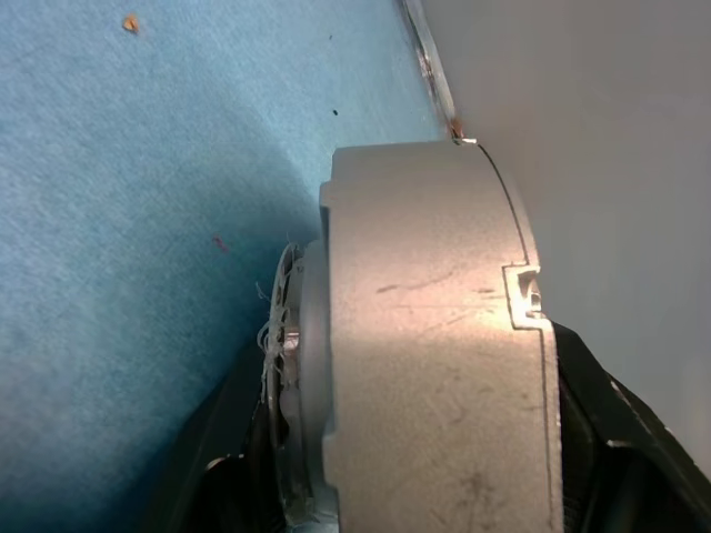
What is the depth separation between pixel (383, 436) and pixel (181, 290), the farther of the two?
30 millimeters
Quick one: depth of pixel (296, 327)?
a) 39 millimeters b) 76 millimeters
b
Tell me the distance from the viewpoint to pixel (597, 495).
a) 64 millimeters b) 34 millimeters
a
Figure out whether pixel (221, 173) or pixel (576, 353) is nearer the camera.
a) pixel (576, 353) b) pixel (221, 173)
a
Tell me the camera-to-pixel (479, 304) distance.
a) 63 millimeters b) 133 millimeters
a
